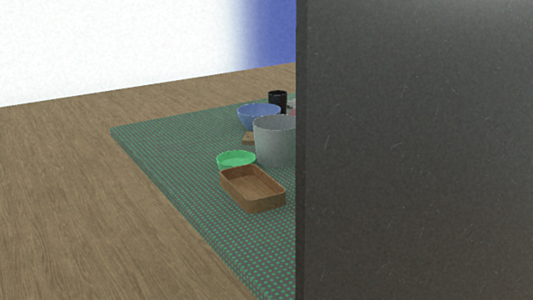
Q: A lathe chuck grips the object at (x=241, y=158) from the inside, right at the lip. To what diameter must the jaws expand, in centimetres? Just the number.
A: 9.4
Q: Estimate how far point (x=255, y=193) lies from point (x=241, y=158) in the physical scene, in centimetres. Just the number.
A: 19.0
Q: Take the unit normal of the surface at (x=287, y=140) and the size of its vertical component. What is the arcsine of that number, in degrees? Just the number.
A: 4
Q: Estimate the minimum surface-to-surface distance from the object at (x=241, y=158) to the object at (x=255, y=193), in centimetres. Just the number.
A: 1.0
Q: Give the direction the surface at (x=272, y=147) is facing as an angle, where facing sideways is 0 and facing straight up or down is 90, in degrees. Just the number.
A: 5
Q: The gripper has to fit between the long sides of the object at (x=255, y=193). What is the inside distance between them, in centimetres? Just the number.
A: 8.5
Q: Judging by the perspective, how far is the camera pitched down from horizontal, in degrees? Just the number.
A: 22
